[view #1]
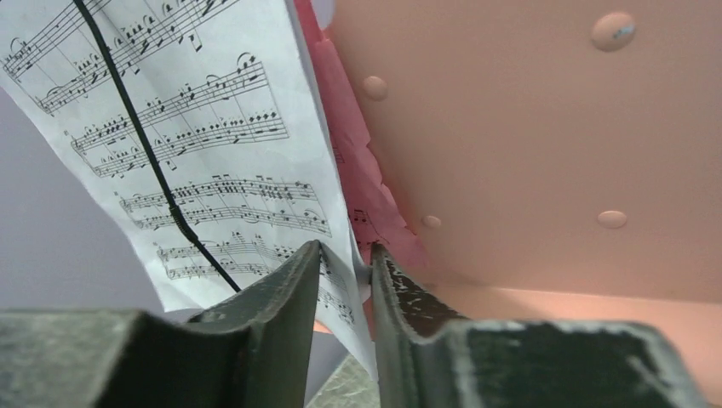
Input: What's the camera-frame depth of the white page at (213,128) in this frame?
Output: Somewhere near 14.0 centimeters.
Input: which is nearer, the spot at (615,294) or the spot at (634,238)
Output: The nearer one is the spot at (634,238).
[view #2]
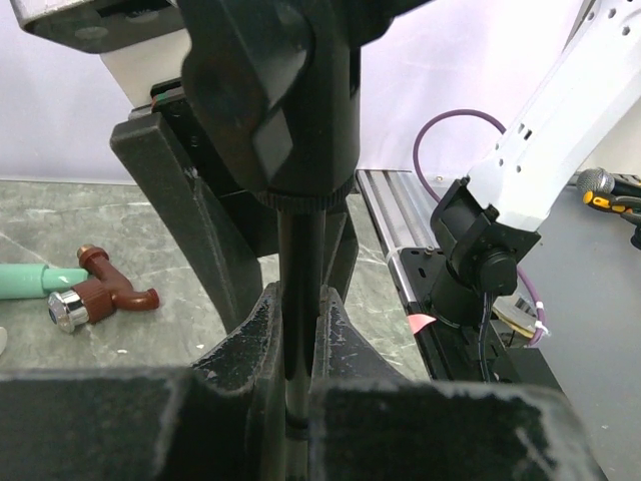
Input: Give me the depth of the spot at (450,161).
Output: Somewhere near 69.7 centimeters.
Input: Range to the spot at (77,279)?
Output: Depth: 40.8 centimeters.
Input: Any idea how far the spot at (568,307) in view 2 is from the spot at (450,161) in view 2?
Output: roughly 29.2 centimeters
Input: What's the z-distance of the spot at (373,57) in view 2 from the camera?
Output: The camera is 57.0 centimeters from the spot at (373,57) in view 2.
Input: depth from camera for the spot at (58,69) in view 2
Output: Around 51.8 centimeters.
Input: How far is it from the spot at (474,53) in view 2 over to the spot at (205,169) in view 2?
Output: My estimate is 53.1 centimeters.
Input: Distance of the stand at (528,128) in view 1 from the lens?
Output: About 11.0 centimeters from the camera.
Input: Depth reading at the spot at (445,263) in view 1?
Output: Roughly 16.9 centimeters from the viewpoint.
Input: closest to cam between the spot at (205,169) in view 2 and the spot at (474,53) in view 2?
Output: Going with the spot at (205,169) in view 2.
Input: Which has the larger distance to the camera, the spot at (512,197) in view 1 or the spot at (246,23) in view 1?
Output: I think the spot at (512,197) in view 1.
